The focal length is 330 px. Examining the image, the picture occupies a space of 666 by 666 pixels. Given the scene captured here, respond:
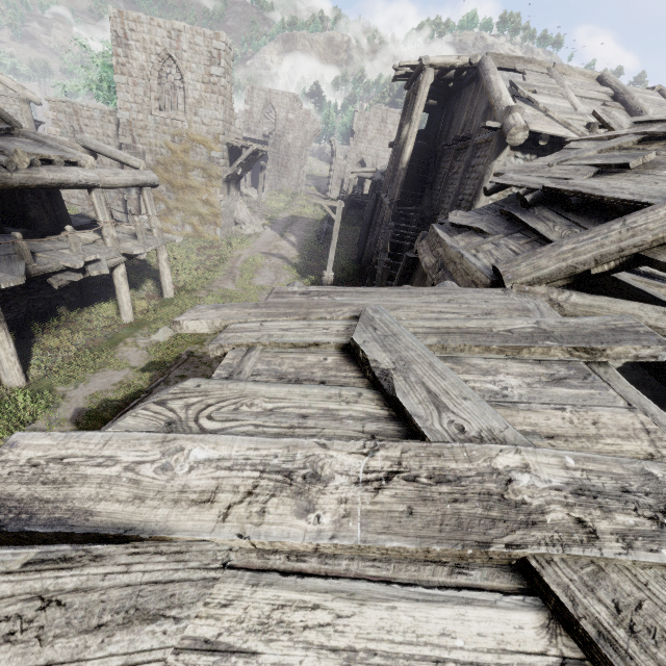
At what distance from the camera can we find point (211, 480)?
4.65 ft

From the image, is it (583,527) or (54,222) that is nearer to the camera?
(583,527)

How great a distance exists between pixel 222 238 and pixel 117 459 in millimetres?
24135

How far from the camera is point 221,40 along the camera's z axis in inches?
718

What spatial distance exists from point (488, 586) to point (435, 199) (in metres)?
17.5

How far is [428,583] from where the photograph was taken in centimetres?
113

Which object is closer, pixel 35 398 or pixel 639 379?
pixel 35 398

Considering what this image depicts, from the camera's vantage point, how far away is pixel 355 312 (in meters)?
3.09

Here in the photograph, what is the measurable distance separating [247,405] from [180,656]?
3.47 ft

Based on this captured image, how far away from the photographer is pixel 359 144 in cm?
4150

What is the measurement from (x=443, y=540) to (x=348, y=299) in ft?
8.55

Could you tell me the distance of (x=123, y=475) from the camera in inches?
57.4

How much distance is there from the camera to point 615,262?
3.74 metres

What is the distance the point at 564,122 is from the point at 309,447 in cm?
1280

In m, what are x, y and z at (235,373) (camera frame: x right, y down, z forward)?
(-0.66, 0.27, 2.27)

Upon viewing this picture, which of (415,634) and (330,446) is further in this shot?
(330,446)

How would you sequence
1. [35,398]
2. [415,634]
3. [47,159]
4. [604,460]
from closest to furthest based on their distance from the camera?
[415,634]
[604,460]
[35,398]
[47,159]

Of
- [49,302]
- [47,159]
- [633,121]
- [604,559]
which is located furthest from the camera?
[49,302]

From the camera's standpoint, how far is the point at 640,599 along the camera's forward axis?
102 centimetres

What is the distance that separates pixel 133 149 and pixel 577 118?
22699mm

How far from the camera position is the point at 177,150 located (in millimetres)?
20516

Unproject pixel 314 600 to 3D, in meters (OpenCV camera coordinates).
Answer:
(-0.06, 0.88, 1.09)

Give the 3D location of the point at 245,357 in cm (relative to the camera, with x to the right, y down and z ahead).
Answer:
(-65, 18, 246)
